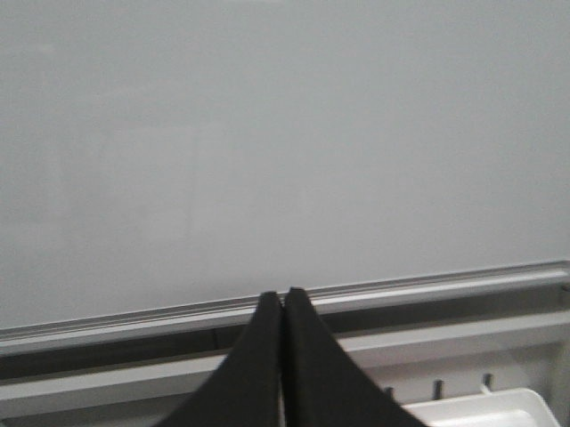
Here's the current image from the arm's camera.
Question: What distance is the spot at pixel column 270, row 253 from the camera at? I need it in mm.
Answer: 317

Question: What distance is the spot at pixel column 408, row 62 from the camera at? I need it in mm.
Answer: 278

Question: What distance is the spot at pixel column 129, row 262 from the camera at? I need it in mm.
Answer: 306

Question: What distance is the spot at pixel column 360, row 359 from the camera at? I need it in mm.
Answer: 333

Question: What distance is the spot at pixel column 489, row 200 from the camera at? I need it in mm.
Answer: 329

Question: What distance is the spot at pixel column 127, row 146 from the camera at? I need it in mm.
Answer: 275

